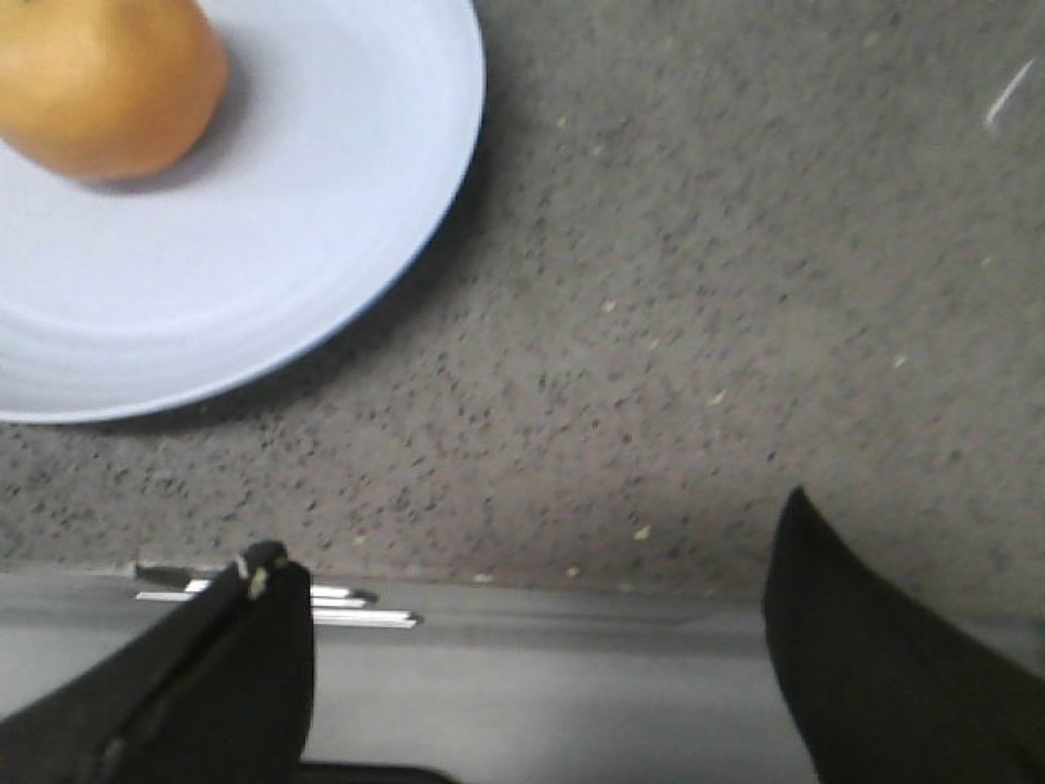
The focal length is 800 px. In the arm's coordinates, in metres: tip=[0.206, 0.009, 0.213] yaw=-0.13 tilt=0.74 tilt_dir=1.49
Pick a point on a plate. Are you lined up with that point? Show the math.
Plate: pixel (165, 289)
Going straight down, the gripper lands at: (556, 640)
Error right in the picture ≈ -0.119 m
Error up in the picture ≈ 0.107 m
Picture right, in the arm's axes = (cos(yaw), sin(yaw)) = (cos(-0.13), sin(-0.13)) = (0.992, -0.130)
Picture up, in the arm's axes = (-sin(yaw), cos(yaw)) = (0.130, 0.992)
Move = error right * picture right + error up * picture up = -0.119 * (0.992, -0.130) + 0.107 * (0.130, 0.992) = (-0.104, 0.122) m
Target = tip + move = (0.206, 0.009) + (-0.104, 0.122) = (0.102, 0.131) m
Distance to move = sqrt((-0.104)^2 + 0.122^2) = 0.160 m
Lined up (within 0.02 m)? 0.160 >= 0.02, so no
